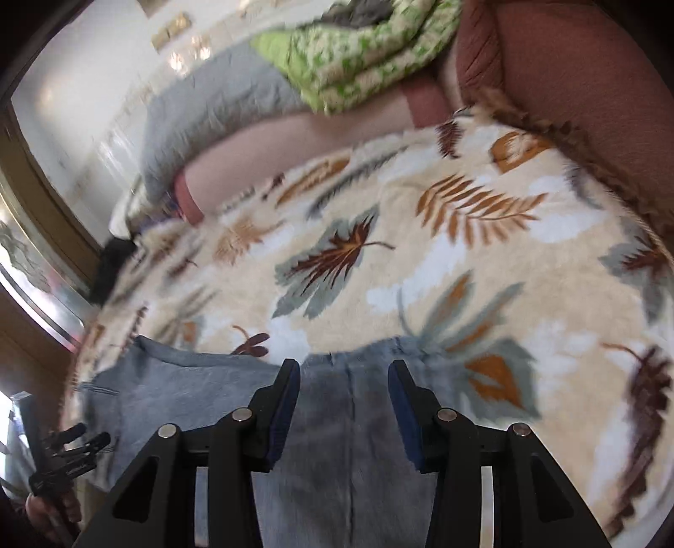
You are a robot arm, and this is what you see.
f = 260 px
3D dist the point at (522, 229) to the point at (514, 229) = 1 cm
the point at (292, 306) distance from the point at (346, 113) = 46 cm
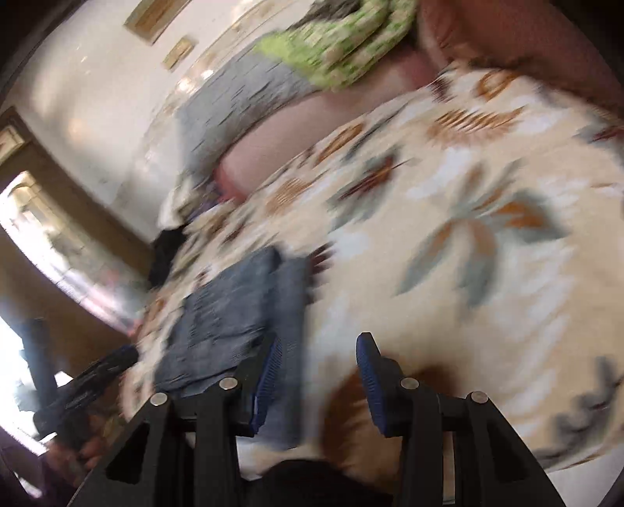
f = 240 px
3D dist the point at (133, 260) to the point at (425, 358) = 158 cm
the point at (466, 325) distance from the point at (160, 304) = 79 cm
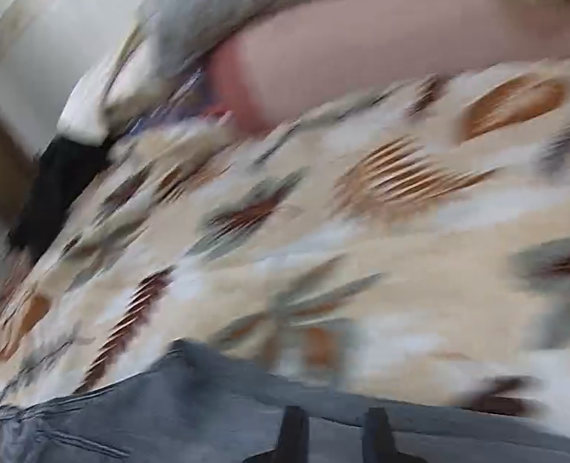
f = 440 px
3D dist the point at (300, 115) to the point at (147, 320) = 40 cm
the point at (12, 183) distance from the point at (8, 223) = 13 cm
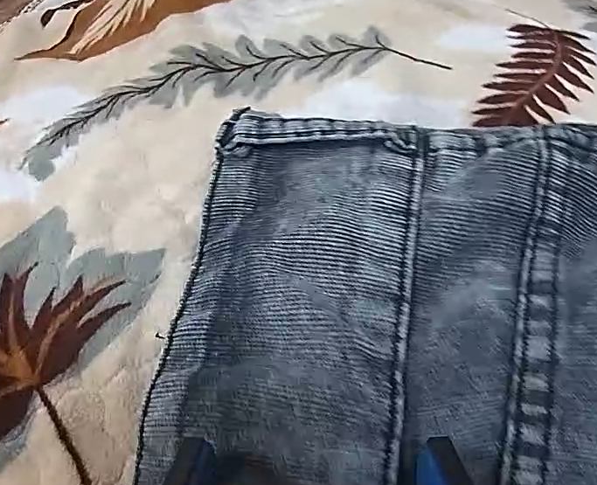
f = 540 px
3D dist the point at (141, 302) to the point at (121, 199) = 6 cm
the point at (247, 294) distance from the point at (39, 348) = 8 cm
